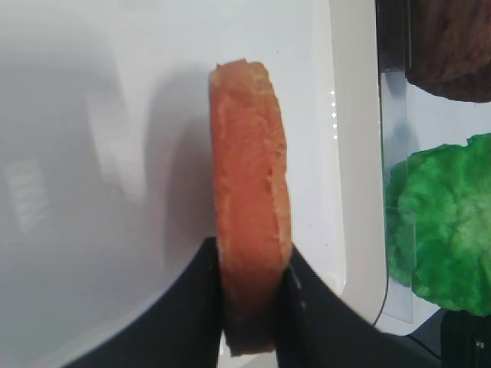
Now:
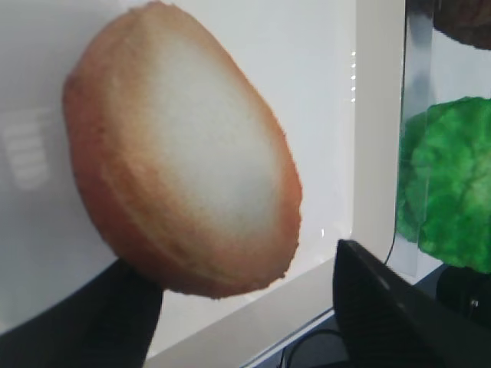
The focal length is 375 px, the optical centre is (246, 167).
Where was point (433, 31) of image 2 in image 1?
[407, 84]
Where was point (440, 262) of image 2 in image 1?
[437, 306]
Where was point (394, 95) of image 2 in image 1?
[374, 147]
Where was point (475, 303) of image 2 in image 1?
[480, 345]
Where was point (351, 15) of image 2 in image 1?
[328, 76]
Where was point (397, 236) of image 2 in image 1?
[392, 282]
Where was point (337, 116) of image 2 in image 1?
[321, 168]
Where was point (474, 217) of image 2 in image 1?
[464, 260]
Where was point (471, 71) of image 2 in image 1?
[449, 116]
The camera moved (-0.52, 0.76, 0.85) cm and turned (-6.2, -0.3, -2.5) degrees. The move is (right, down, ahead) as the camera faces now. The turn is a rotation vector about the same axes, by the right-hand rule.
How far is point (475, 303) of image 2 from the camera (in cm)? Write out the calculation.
Same point in image 1: (480, 345)
Lens distortion: small
Without the rotation = (480, 345) rotated by (6.2, 0.3, 2.5) degrees = (465, 307)
Disparity in x = 465 − 475 = -10 px
Pixels from centre = 465 − 246 = 219 px
Depth = (focal length × move right − pixels from centre × move ahead) / disparity = (375 × (-0.52) − 219 × 0.85) / (-10) = (-195 − 186.15) / (-10) = -381.15 / (-10) = 38.1 cm
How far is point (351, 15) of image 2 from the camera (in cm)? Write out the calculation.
Same point in image 1: (328, 76)
Lens distortion: small
Without the rotation = (328, 76) rotated by (6.2, 0.3, 2.5) degrees = (338, 35)
Disparity in y = 35 − 15 = 20 px
Pixels from centre = 35 − 167 = -132 px
Depth = (focal length × move down − pixels from centre × move ahead) / disparity = (375 × 0.76 − (-132) × 0.85) / 20 = (285 − (-112.2)) / 20 = 397.2 / 20 = 19.9 cm
